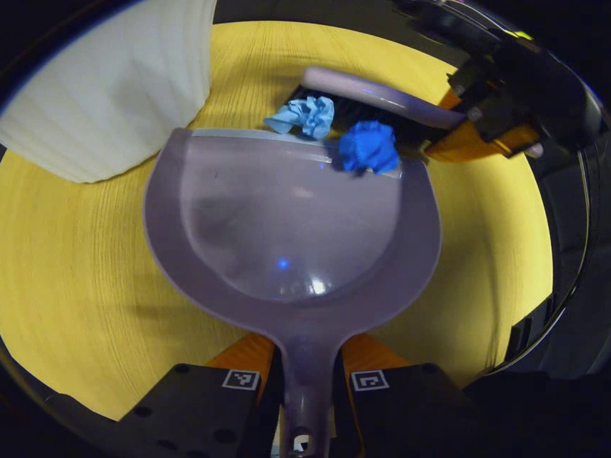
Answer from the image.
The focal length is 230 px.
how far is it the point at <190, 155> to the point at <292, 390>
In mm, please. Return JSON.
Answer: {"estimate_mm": 185}
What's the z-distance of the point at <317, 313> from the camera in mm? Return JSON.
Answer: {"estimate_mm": 131}
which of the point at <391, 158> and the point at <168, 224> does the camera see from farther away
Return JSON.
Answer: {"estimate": "point at <391, 158>"}
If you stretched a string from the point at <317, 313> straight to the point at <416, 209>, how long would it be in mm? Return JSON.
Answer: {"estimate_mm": 114}
